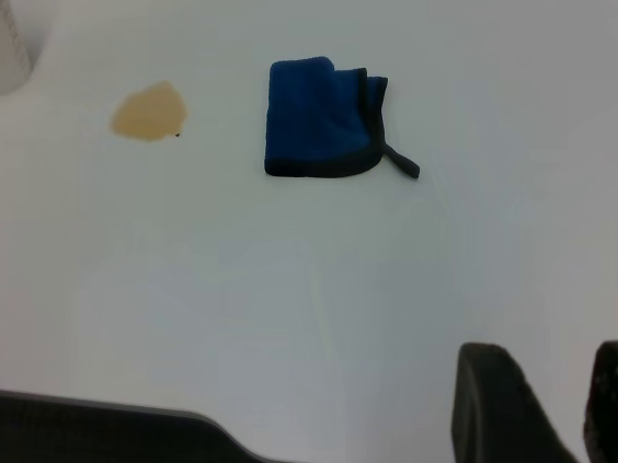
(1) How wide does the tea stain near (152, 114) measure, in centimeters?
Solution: About 6.8 centimeters.
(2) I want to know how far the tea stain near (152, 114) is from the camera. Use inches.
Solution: About 24.1 inches.
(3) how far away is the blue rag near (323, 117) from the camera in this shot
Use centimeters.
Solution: About 59.1 centimeters.
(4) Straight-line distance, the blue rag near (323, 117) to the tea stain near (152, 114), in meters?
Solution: About 0.157 meters.
